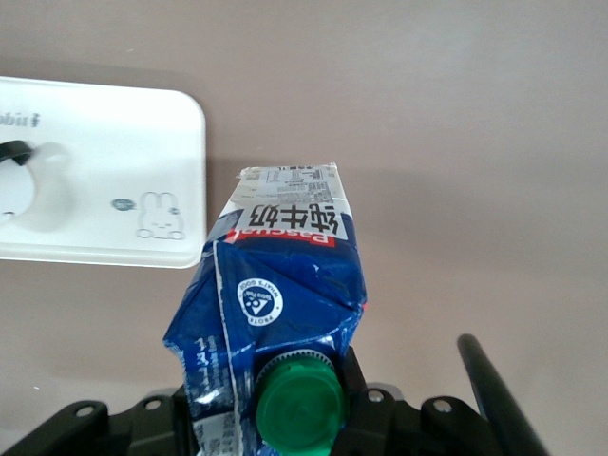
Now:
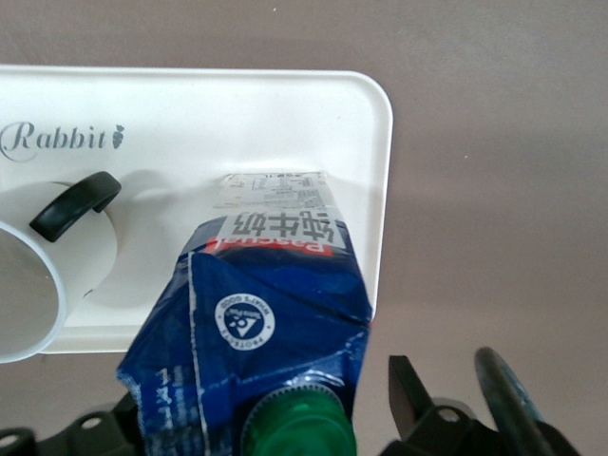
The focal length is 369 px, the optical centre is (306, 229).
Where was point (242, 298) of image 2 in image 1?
moved
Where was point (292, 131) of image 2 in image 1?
[144, 124]
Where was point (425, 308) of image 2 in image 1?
hidden
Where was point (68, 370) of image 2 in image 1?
[4, 273]
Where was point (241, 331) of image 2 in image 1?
moved
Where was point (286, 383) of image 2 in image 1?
moved
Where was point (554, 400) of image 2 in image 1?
hidden
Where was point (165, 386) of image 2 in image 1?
on the gripper
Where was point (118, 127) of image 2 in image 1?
[35, 114]
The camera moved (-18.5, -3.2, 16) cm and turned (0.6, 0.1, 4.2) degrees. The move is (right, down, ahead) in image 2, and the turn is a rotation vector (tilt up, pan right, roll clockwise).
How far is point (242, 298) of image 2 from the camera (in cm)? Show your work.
Same point in image 1: it moved, so can't triangulate
Estimated depth ≈ 10.7 cm
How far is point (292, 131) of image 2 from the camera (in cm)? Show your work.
Same point in image 1: (144, 124)
Lens distortion: small
Without the rotation = (144, 124) rotated by (-0.6, -0.1, -4.2) degrees = (137, 140)
Parallax in x = 137 − 292 = -155 px
Pixels from centre = 137 − 306 = -169 px
Depth = (focal length × move right − pixels from centre × move ahead) ÷ parallax = (369 × (-18.5) − (-169) × 16) ÷ (-155) = (-6826.5 − (-2704)) ÷ (-155) = -4122.5 ÷ (-155) = 26.6 cm
